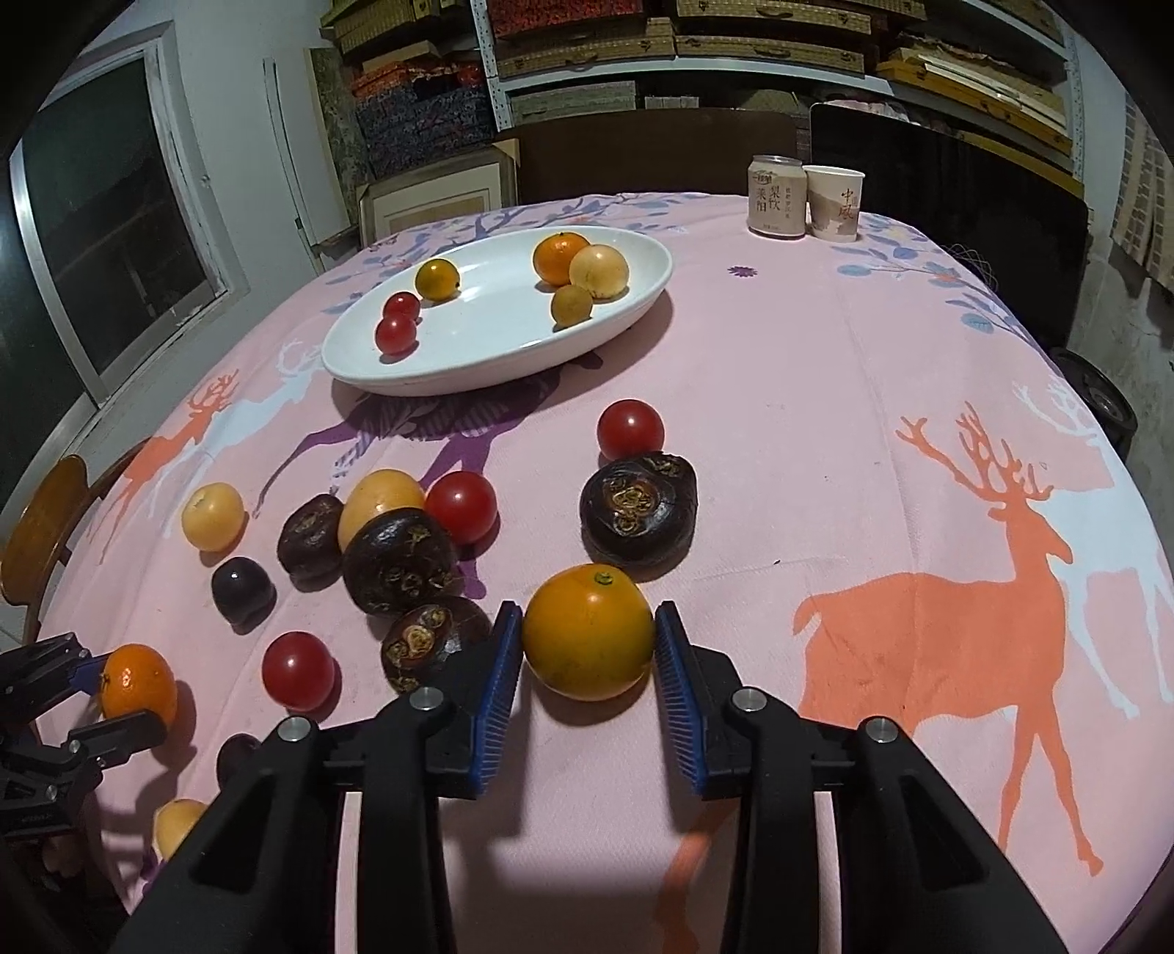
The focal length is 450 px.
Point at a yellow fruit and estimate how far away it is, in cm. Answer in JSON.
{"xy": [588, 634], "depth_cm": 11.0}
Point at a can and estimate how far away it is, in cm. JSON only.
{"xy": [776, 213], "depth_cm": 37.6}
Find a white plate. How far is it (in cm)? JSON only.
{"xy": [495, 332], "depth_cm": 29.0}
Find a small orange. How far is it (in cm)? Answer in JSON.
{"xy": [556, 249], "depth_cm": 30.0}
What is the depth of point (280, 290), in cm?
114.1
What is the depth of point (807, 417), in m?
0.20
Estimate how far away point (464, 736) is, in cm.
7.1
